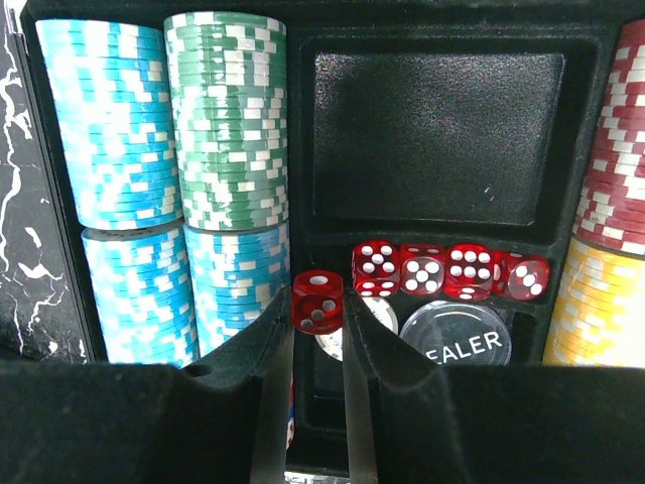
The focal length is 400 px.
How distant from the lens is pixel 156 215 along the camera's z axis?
14.5 cm

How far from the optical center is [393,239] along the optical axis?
0.16 metres

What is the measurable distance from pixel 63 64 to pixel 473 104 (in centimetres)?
14.1

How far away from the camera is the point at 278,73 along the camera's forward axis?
129 mm

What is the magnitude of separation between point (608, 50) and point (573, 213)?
0.05 meters

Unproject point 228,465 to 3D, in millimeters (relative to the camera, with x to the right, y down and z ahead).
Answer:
(-11, 26, 46)

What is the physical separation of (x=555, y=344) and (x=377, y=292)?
71 mm

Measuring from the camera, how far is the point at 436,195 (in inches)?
6.36

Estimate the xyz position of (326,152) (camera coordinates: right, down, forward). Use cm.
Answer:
(0.1, -3.8, 16.1)

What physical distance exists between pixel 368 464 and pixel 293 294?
0.08 m

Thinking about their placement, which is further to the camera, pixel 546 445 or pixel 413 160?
pixel 413 160

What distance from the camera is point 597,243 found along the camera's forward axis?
13.2cm

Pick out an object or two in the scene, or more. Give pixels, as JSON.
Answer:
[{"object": "clear button", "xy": [466, 338]}]

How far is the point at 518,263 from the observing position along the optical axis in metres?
0.15

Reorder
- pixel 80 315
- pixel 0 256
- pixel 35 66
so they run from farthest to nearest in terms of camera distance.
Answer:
pixel 0 256, pixel 80 315, pixel 35 66

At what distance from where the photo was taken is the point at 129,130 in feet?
0.43

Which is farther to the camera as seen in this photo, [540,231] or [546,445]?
[540,231]

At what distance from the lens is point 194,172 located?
0.431 ft
